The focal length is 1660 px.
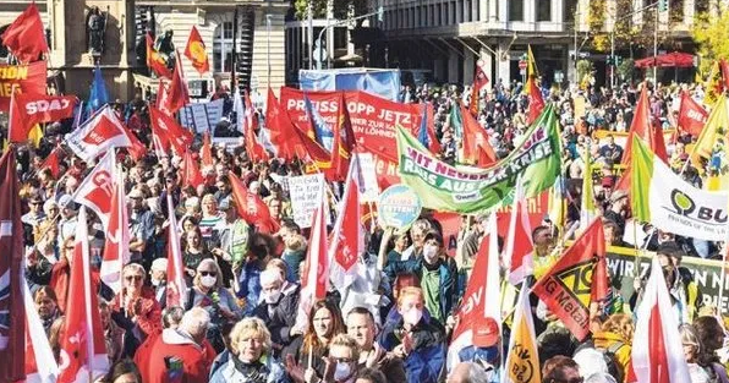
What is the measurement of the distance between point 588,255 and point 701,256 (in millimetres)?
4472

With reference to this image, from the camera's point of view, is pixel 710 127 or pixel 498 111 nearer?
pixel 710 127

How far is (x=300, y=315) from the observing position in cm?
1048

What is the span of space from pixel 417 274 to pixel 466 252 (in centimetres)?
209

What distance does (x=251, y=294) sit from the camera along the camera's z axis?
1285 cm

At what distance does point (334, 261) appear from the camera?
1206 centimetres

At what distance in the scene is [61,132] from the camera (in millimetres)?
32555

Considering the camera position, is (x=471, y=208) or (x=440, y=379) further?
(x=471, y=208)

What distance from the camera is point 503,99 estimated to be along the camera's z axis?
51867mm

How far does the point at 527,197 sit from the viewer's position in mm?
14106

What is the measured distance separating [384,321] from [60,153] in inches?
600

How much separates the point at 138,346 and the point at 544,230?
183 inches

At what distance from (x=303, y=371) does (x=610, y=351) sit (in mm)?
1856

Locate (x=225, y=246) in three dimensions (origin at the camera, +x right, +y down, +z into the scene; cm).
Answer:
(-131, 52, 1563)

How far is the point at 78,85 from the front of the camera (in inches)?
1660

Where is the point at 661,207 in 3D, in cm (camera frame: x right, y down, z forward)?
(229, 12, 1277)

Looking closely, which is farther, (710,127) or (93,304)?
(710,127)

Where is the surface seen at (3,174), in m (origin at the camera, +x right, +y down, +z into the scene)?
(-1.80, -0.09, 8.30)

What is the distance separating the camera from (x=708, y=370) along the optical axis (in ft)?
28.8

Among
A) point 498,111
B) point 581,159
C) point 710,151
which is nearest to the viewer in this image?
point 710,151

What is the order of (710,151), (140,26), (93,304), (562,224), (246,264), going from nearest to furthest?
(93,304), (246,264), (562,224), (710,151), (140,26)

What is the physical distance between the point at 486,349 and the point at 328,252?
91.0 inches

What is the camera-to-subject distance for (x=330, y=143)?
23.3 metres
